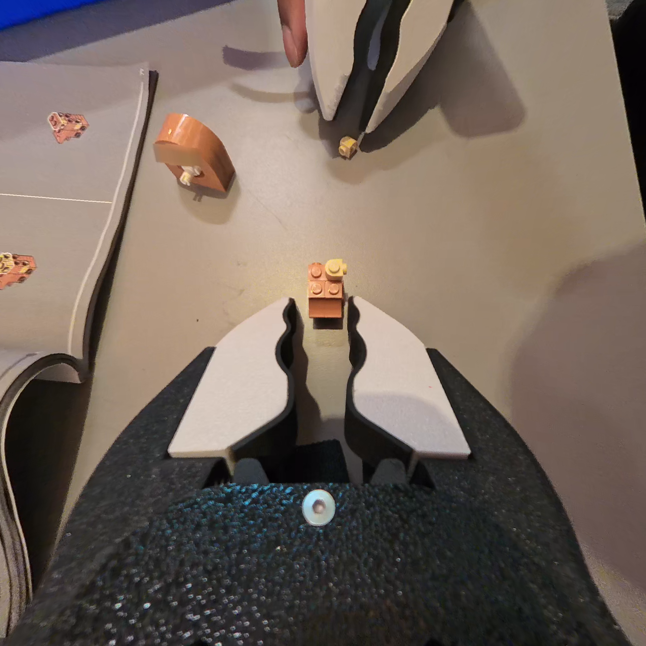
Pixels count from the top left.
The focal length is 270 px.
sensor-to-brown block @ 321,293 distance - 126mm.
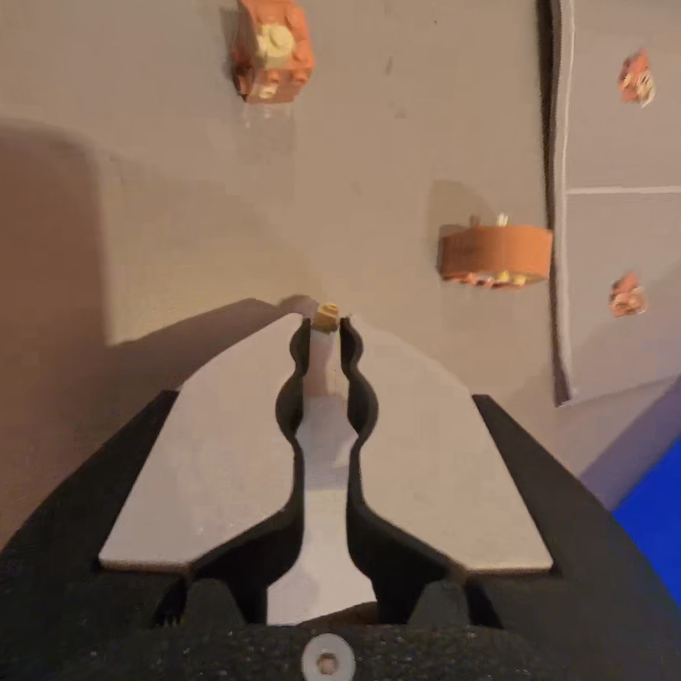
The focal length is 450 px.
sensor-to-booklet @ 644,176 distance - 220mm.
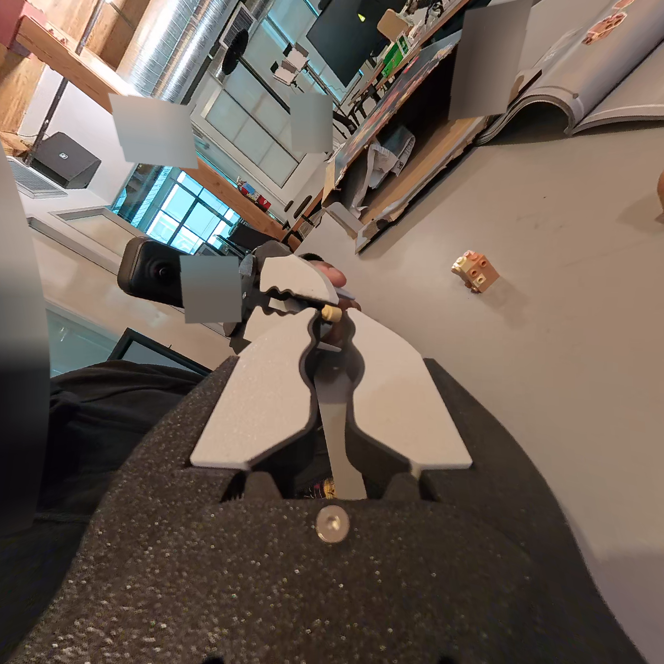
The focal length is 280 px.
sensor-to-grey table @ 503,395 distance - 147mm.
